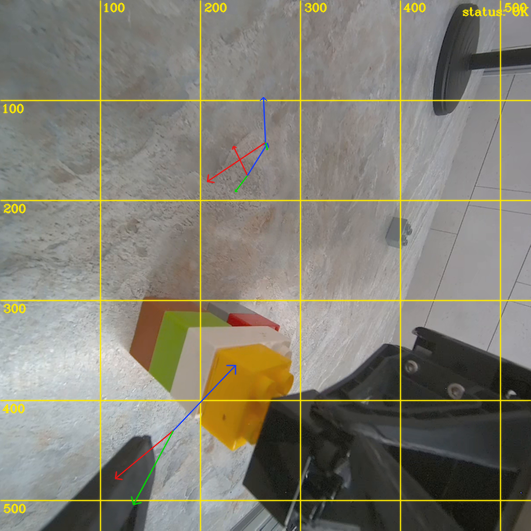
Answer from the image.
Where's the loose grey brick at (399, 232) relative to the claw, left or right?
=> Right.
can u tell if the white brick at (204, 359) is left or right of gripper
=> Left.
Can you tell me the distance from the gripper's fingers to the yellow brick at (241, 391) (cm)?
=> Around 2.0 centimetres.
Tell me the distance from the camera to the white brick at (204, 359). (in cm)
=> Around 12.2 centimetres.
